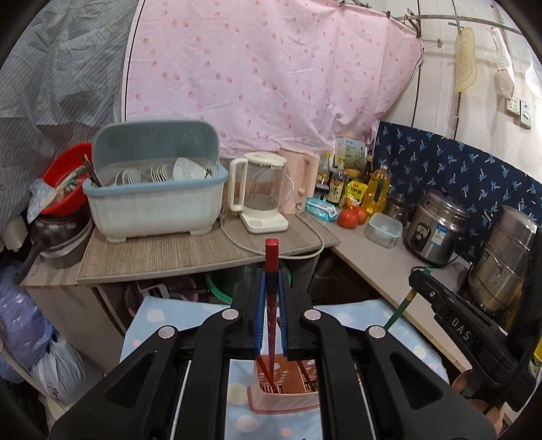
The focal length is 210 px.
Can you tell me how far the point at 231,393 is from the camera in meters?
0.268

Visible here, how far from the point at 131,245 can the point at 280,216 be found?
48.8 cm

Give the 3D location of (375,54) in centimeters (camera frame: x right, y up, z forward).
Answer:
(54.0, 86.0, 72.5)

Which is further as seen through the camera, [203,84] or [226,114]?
[226,114]

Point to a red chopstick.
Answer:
[271,254]

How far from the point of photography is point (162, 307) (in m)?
0.409

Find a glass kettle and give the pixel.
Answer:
[261, 193]

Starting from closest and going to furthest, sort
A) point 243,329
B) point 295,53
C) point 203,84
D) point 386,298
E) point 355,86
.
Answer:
point 243,329 < point 386,298 < point 203,84 < point 295,53 < point 355,86

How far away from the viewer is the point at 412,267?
24.28 inches

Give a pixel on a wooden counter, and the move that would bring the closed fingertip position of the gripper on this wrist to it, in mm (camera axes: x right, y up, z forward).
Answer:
(169, 254), offset (-264, -55, 361)

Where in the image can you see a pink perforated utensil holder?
(284, 399)

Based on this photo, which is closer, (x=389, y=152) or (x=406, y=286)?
(x=406, y=286)

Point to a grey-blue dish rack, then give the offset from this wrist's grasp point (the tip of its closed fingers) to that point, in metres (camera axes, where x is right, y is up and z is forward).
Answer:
(155, 190), offset (-0.273, 0.105, 0.307)

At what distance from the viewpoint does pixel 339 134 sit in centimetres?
103.6

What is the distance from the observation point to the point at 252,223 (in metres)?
0.649

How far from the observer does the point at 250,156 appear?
62.9 centimetres

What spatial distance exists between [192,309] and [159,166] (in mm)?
463

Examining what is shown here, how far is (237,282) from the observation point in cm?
75.4

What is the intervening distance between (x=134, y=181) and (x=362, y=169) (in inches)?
43.55

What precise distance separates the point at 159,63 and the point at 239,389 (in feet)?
2.957

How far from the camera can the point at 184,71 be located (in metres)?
0.528

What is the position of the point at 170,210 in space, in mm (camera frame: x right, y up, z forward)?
(-258, 23, 488)
